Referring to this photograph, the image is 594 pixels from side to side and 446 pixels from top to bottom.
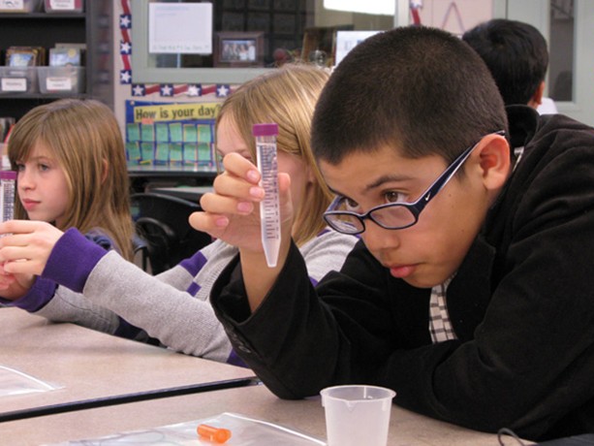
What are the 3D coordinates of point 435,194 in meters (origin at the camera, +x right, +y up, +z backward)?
(0.15, 0.03, -1.00)

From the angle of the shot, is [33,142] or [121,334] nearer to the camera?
[121,334]

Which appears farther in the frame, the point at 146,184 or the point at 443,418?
the point at 146,184

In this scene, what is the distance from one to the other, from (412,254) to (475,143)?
148 mm

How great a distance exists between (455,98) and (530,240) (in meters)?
0.19

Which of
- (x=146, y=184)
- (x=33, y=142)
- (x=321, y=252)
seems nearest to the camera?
(x=321, y=252)

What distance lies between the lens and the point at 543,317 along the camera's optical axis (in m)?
0.94

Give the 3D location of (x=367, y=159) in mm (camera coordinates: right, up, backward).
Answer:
(77, 69, -1010)

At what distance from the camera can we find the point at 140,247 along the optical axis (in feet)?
7.29

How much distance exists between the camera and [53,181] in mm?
2187

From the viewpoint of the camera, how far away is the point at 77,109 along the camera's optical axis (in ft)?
7.43

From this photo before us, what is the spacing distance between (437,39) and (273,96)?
0.54m

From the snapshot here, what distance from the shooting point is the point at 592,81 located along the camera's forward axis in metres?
4.35

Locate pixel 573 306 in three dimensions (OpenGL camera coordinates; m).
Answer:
(0.28, -0.08, -0.94)

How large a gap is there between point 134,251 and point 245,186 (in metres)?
1.30

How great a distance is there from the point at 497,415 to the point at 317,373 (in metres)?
0.23

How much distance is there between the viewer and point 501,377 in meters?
0.94

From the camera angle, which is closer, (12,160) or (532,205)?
(532,205)

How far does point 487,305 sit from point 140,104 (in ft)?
12.4

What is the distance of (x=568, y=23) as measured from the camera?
4.36 meters

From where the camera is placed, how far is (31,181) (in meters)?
2.18

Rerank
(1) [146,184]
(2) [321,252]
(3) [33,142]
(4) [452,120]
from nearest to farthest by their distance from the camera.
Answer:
(4) [452,120]
(2) [321,252]
(3) [33,142]
(1) [146,184]

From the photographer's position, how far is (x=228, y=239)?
3.37 feet
